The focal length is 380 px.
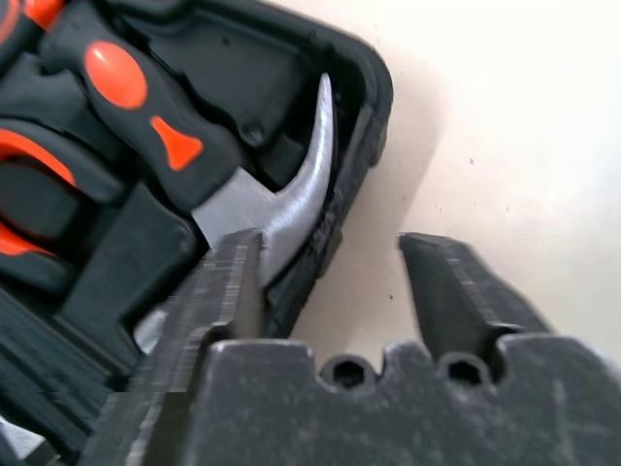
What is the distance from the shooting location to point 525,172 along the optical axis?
0.128 meters

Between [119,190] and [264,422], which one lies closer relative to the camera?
[264,422]

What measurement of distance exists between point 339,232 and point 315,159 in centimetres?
2.4

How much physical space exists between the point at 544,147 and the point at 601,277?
4.5cm

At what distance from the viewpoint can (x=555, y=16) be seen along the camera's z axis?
139 mm

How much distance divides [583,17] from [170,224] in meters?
0.162

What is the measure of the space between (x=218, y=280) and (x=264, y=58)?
0.095 metres

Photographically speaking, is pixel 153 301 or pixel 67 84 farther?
pixel 67 84

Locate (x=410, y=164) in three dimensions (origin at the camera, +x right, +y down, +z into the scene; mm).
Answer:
(36, -23, 135)

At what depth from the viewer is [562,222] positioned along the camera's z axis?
0.398 ft

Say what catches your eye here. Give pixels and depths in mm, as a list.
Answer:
- hammer [282, 199]: 115 mm

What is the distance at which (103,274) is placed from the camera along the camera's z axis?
5.14 inches

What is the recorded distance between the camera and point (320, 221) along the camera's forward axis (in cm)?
11.2

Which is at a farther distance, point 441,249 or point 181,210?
point 181,210

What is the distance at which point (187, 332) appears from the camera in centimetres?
6.1

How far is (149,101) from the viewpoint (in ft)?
0.457

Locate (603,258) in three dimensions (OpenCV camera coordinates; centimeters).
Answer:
(9.0, 0.9, 11.6)

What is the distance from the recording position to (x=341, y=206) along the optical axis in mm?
112
